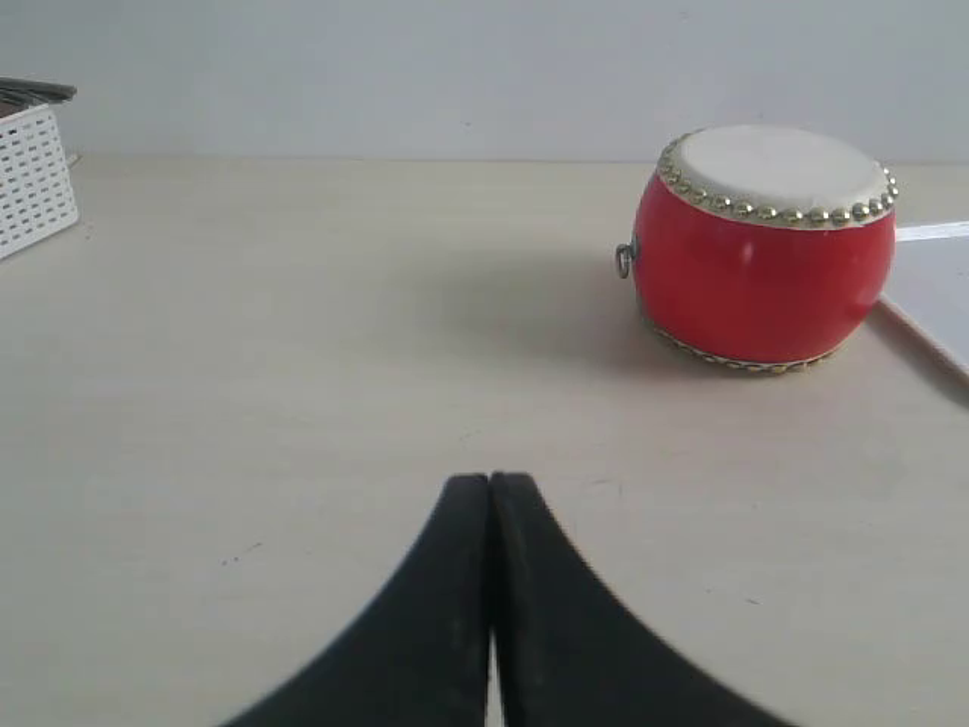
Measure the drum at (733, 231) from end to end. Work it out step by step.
Actual span ≈ 13.5 cm
Edges: (644, 191), (878, 297)
Span in the image = √((878 − 644)² + (297 − 191)²) = 257 px
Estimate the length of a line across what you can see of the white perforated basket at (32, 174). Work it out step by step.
Actual span ≈ 9.3 cm
Edges: (39, 106), (39, 240)
Span in the image = 240 − 106 = 134 px
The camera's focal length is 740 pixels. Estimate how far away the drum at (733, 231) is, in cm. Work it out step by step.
Distance = focal length × actual span ÷ span in the image = 740 × 13.5 ÷ 257 = 38.9 cm
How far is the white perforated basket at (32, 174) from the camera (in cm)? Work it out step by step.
Distance = focal length × actual span ÷ span in the image = 740 × 9.3 ÷ 134 = 51.4 cm
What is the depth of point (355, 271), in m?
0.513
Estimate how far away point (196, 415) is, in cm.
39.3
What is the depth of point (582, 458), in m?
0.369
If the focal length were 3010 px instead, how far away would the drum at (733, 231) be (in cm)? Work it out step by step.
Distance = focal length × actual span ÷ span in the image = 3010 × 13.5 ÷ 257 = 158.1 cm
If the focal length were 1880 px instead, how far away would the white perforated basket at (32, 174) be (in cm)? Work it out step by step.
Distance = focal length × actual span ÷ span in the image = 1880 × 9.3 ÷ 134 = 130.5 cm
